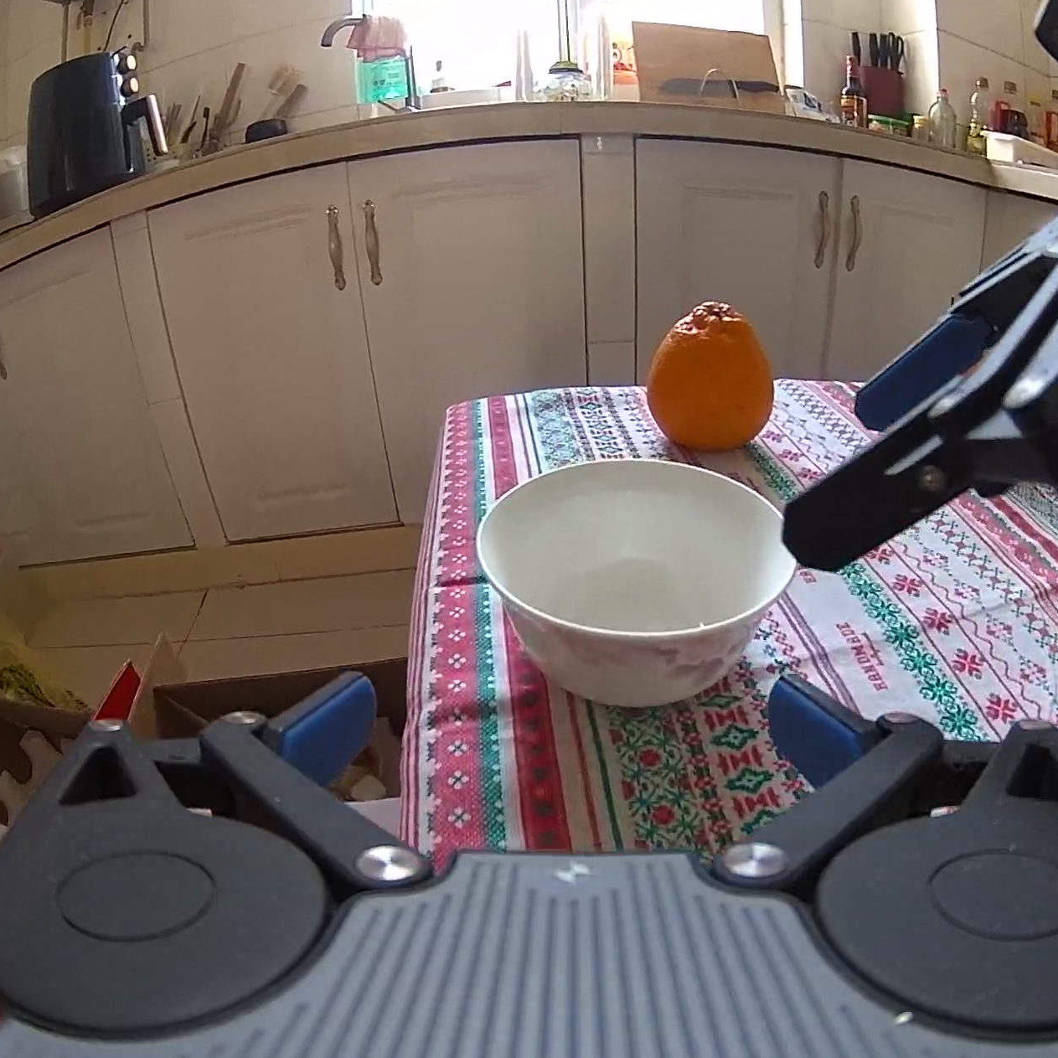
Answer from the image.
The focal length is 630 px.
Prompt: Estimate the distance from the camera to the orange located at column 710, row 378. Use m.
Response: 0.354

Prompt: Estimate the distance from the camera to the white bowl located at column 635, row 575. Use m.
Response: 0.261

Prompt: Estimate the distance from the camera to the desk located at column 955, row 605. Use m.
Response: 0.257

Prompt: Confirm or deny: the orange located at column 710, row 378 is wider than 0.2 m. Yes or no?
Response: no

